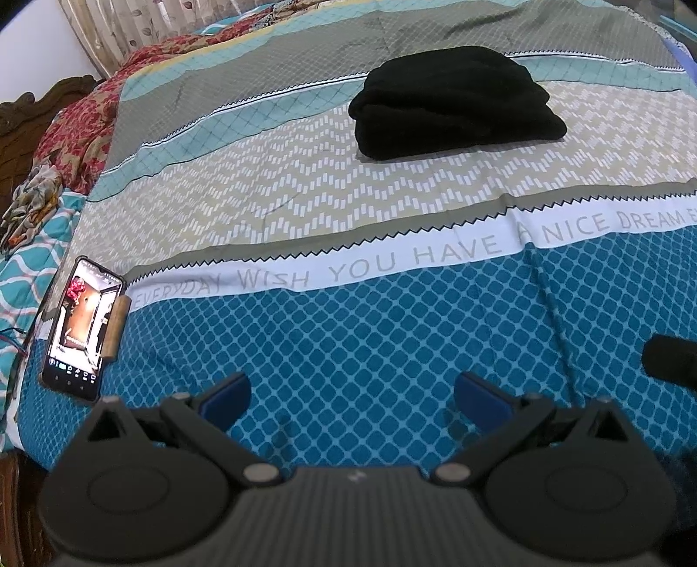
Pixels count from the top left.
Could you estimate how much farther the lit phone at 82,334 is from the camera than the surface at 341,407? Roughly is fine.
59 millimeters
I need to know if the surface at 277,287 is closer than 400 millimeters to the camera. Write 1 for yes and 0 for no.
1
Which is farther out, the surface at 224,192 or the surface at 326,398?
the surface at 224,192
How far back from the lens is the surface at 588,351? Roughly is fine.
159 millimeters
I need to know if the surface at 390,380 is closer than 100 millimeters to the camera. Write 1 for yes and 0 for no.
0
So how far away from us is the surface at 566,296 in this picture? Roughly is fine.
183 millimeters
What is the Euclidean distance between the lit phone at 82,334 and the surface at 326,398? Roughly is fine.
271 millimeters
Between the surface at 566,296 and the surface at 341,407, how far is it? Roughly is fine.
161 millimeters
